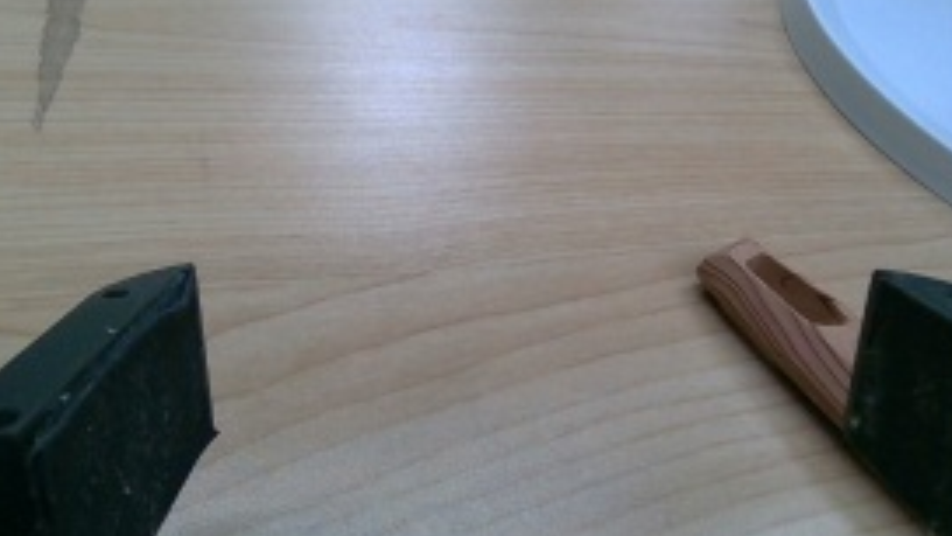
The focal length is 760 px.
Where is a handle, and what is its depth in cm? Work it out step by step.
Pixel: (792, 320)
Endpoints: (765, 351), (820, 293)
Apparent span = sqrt((820 - 765)^2 + (351 - 293)^2) = 80 px
Actual span: about 1.7 cm
Depth = focal length * actual span / apparent span = 760 * 1.7 / 80 = 16.1 cm
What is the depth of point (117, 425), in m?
0.073
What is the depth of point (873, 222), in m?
0.197
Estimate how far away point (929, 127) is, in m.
0.209
